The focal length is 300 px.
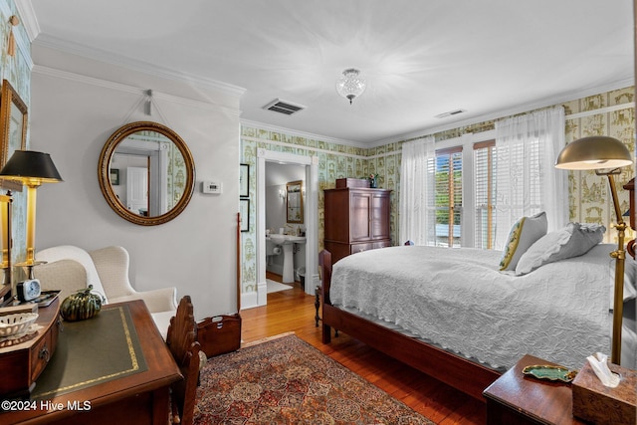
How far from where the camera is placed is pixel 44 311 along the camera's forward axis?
1.17m

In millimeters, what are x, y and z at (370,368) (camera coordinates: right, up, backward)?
(442, -1320, -2523)

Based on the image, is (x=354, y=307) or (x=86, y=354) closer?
(x=86, y=354)

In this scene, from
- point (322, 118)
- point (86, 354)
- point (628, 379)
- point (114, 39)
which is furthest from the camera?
point (322, 118)

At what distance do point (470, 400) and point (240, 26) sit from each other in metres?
3.06

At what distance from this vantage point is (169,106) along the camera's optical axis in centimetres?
277

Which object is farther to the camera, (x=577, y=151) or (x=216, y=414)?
(x=216, y=414)

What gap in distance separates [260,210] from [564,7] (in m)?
3.67

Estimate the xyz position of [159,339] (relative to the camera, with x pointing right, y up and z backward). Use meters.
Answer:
(-0.68, -0.55, -1.28)

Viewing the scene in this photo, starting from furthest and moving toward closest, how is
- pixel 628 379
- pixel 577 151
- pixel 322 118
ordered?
pixel 322 118 → pixel 577 151 → pixel 628 379

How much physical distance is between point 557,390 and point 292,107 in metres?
3.43

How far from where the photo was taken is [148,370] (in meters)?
1.02

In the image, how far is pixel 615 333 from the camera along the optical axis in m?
1.17

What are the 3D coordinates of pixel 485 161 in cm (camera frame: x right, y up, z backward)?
(222, 68, -398)

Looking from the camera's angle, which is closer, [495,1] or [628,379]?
[628,379]

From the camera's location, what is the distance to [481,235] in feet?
13.1

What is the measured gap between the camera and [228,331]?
2.72 meters

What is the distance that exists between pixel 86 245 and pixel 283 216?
4078 millimetres

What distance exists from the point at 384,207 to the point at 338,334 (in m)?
2.50

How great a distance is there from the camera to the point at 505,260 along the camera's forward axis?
2.11 m

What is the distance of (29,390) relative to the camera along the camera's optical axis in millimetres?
849

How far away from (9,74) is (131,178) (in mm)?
1023

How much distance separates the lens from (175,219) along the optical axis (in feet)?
9.24
